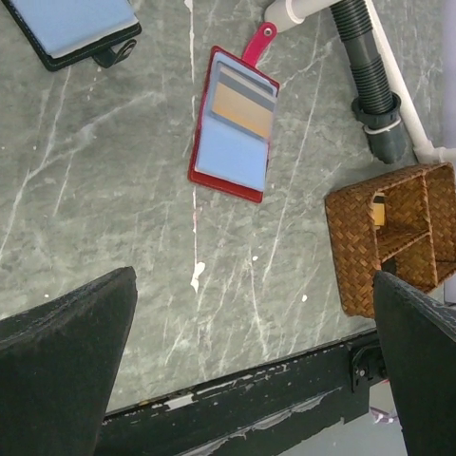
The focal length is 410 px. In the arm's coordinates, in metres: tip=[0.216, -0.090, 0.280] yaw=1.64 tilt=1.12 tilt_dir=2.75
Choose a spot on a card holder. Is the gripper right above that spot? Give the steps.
Card holder: pixel (101, 51)
Going straight down, the gripper lands at: (47, 259)
Error right in the picture ≈ 0.033 m
Error up in the picture ≈ 0.191 m
Picture right, in the arm's axes = (cos(yaw), sin(yaw)) = (cos(1.64), sin(1.64)) = (-0.069, 0.998)
Picture up, in the arm's axes = (-sin(yaw), cos(yaw)) = (-0.998, -0.069)
Move = error right × picture right + error up × picture up = 0.033 × (-0.069, 0.998) + 0.191 × (-0.998, -0.069) = (-0.193, 0.020) m
Goal = tip + move = (0.216, -0.090) + (-0.193, 0.020) = (0.023, -0.070) m
Distance to move = √((-0.193)² + 0.020²) = 0.194 m
Lined up (within 0.02 m)? 0.194 ≥ 0.02, so no
